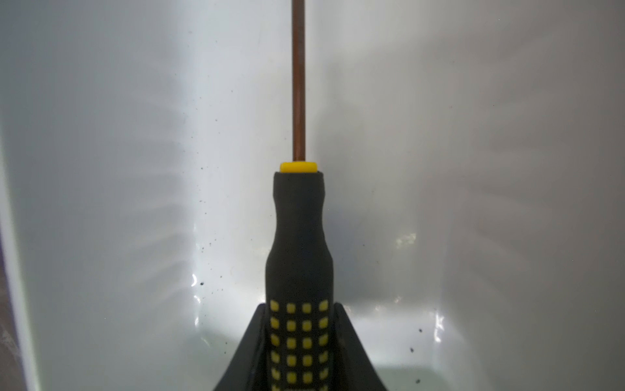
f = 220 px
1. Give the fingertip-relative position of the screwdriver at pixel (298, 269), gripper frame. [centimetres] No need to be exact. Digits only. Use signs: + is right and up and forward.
(0, 3, -1)
